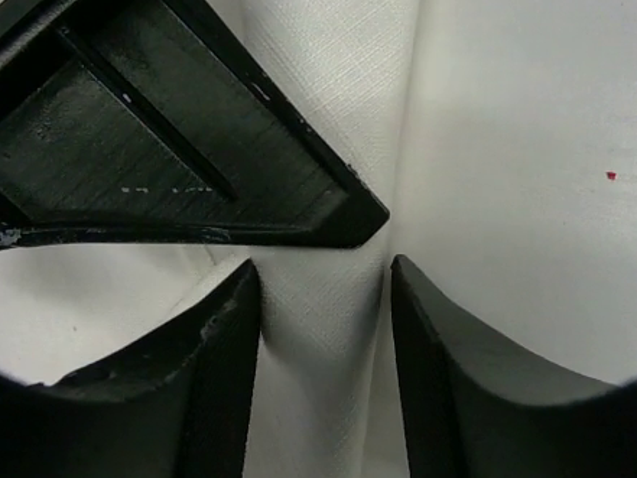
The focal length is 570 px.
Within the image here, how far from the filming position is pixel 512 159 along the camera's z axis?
140 mm

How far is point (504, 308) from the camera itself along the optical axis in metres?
0.141

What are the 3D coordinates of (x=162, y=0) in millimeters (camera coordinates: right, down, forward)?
(-31, -47, 110)

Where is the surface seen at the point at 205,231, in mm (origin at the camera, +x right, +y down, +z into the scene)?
(-24, -2, 123)

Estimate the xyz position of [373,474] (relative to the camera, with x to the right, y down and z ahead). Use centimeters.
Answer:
(1.5, 6.3, 15.7)

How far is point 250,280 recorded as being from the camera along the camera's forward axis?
5.09 inches

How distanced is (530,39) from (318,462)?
123mm

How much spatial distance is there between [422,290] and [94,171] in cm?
7.1

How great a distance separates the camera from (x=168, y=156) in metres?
0.117

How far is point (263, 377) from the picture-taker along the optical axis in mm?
158

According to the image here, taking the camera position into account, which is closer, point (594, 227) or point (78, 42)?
point (78, 42)

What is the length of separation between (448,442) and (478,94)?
0.316 ft

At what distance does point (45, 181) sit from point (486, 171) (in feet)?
0.335

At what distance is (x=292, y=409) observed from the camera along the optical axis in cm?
15.3

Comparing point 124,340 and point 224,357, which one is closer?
point 224,357

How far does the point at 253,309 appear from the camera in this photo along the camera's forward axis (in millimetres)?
127

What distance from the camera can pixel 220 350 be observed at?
0.093 meters

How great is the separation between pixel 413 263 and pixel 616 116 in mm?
61

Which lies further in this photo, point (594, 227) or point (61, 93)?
point (594, 227)

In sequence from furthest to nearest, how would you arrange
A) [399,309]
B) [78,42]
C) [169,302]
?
[169,302] → [399,309] → [78,42]

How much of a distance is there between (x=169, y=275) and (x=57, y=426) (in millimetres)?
152

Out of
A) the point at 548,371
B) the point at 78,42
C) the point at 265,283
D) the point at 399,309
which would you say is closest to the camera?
the point at 548,371

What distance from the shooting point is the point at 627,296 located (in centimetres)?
12.7
